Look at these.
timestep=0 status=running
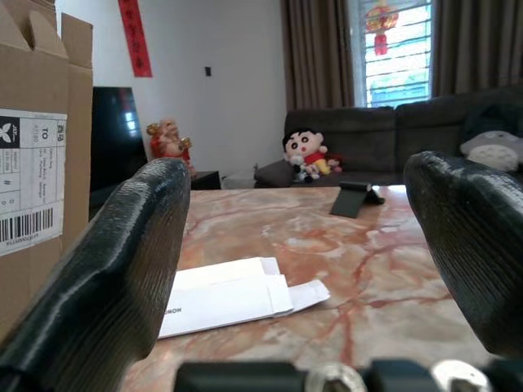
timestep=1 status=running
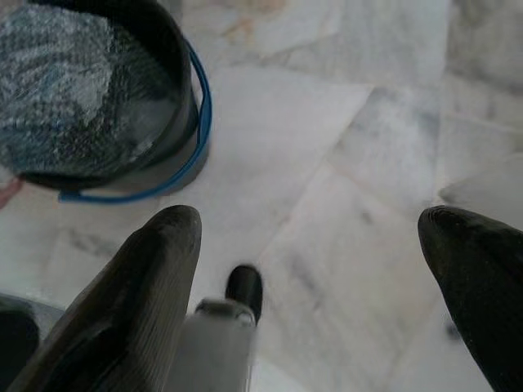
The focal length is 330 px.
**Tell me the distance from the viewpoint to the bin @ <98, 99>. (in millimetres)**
486

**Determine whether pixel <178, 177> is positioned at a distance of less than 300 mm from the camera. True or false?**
false

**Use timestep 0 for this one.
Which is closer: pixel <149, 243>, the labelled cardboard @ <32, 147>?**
pixel <149, 243>

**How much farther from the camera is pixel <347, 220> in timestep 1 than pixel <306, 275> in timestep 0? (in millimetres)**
194

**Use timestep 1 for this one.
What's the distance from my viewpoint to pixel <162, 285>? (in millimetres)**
68

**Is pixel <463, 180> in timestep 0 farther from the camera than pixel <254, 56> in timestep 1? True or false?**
false

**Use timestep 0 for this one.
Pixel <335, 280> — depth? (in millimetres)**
432

